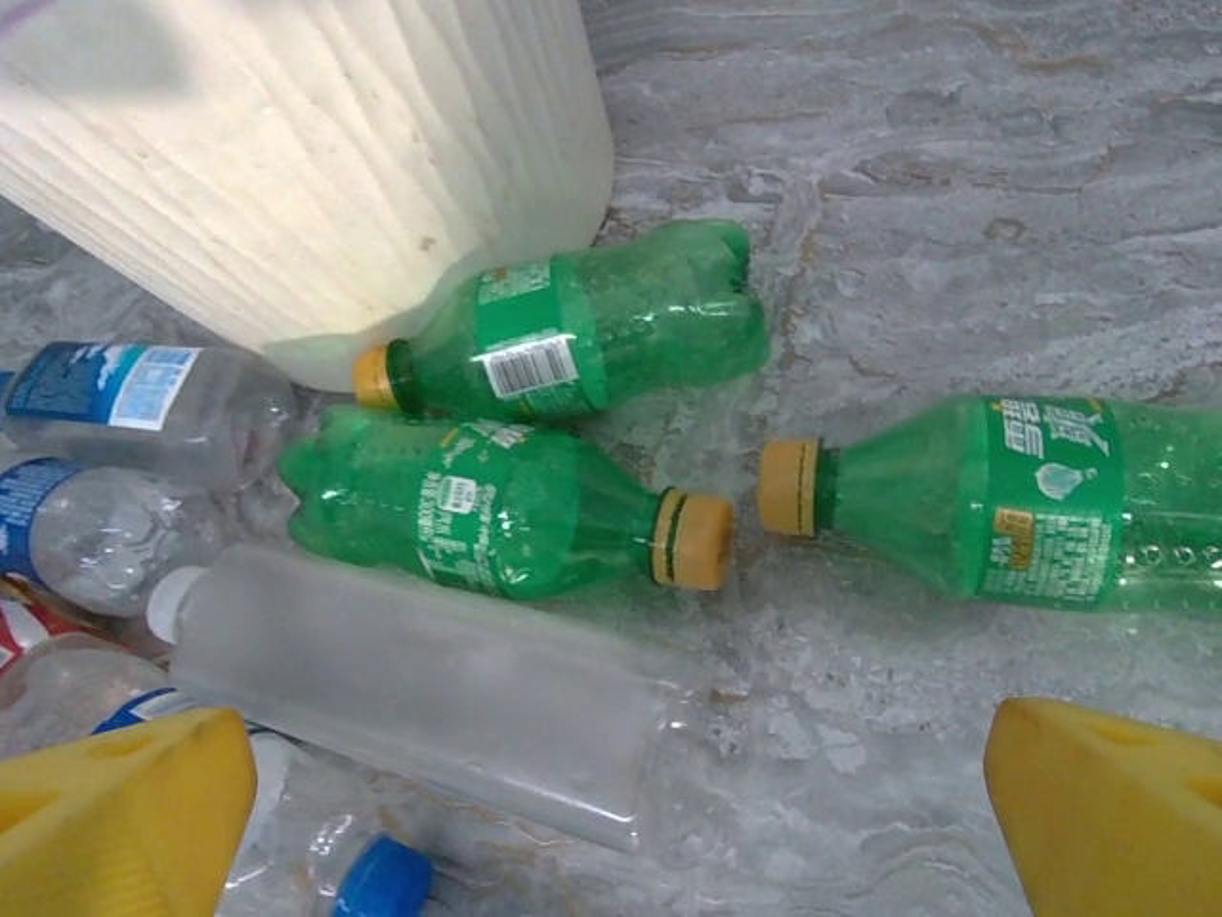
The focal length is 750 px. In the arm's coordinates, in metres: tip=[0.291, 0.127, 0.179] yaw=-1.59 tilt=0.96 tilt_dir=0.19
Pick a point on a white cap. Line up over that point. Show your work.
White cap: pixel (172, 591)
Spot straight below the gripper: (773, 806)
Gap right in the picture ≈ -0.204 m
Gap up in the picture ≈ 0.076 m
Picture right, in the arm's axes = (cos(yaw), sin(yaw)) = (cos(-1.59), sin(-1.59)) = (-0.019, -1.000)
Picture up, in the arm's axes = (-sin(yaw), cos(yaw)) = (1.000, -0.019)
Move = gap right * picture right + gap up * picture up = -0.204 * (-0.019, -1.000) + 0.076 * (1.000, -0.019) = (0.080, 0.203) m
New position = tip + move = (0.291, 0.127) + (0.080, 0.203) = (0.371, 0.330) m
Distance to move = sqrt(0.080^2 + 0.203^2) = 0.218 m
Already lined up (within 0.02 m)? 0.218 >= 0.02, so no
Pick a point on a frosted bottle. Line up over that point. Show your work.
Frosted bottle: pixel (537, 715)
Spot straight below the gripper: (773, 806)
Gap right in the picture ≈ -0.056 m
Gap up in the picture ≈ 0.023 m
Picture right, in the arm's axes = (cos(yaw), sin(yaw)) = (cos(-1.59), sin(-1.59)) = (-0.019, -1.000)
Picture up, in the arm's axes = (-sin(yaw), cos(yaw)) = (1.000, -0.019)
Move = gap right * picture right + gap up * picture up = -0.056 * (-0.019, -1.000) + 0.023 * (1.000, -0.019) = (0.024, 0.056) m
New position = tip + move = (0.291, 0.127) + (0.024, 0.056) = (0.315, 0.183) m
Distance to move = sqrt(0.024^2 + 0.056^2) = 0.061 m
Already lined up (within 0.02 m)? 0.061 >= 0.02, so no
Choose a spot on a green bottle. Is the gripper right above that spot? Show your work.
Green bottle: pixel (493, 507)
Spot straight below the gripper: (773, 806)
Gap right in the picture ≈ -0.069 m
Gap up in the picture ≈ 0.084 m
Picture right, in the arm's axes = (cos(yaw), sin(yaw)) = (cos(-1.59), sin(-1.59)) = (-0.019, -1.000)
Picture up, in the arm's axes = (-sin(yaw), cos(yaw)) = (1.000, -0.019)
Move = gap right * picture right + gap up * picture up = -0.069 * (-0.019, -1.000) + 0.084 * (1.000, -0.019) = (0.085, 0.067) m
New position = tip + move = (0.291, 0.127) + (0.085, 0.067) = (0.376, 0.194) m
Distance to move = sqrt(0.085^2 + 0.067^2) = 0.108 m
Lined up (within 0.02 m)? 0.108 >= 0.02, so no
